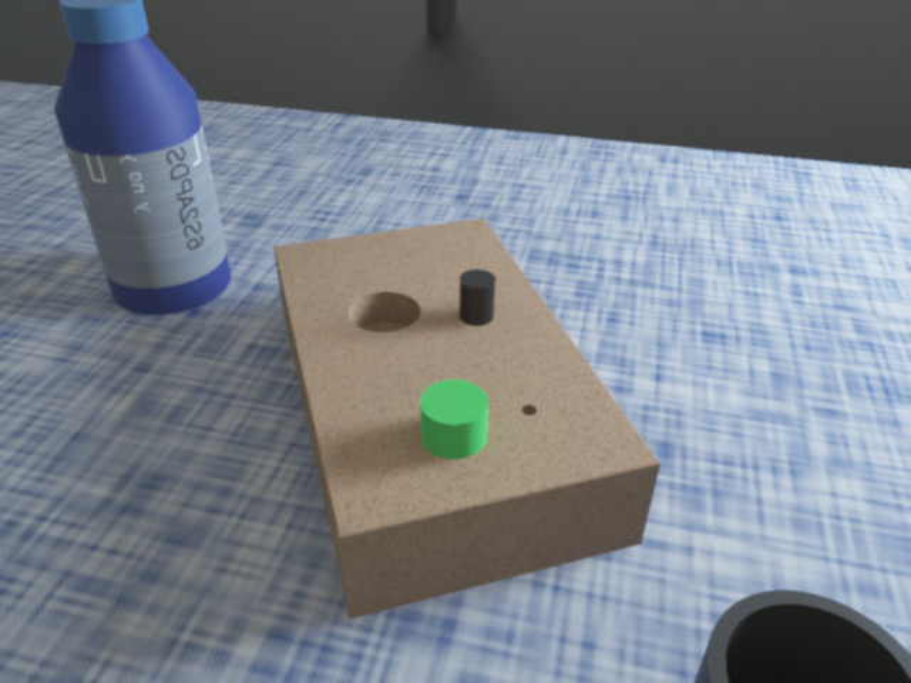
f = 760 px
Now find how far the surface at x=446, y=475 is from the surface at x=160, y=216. 19 cm
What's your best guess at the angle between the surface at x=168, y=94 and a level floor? 59°
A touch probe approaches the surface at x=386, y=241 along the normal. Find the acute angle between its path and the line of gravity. 0°
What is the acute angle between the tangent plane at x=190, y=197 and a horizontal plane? 90°
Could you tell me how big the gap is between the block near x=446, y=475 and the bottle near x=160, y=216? 4 cm
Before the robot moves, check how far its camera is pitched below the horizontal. 37°
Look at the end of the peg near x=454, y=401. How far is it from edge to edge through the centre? 2 cm
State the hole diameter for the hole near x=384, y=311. 3 cm
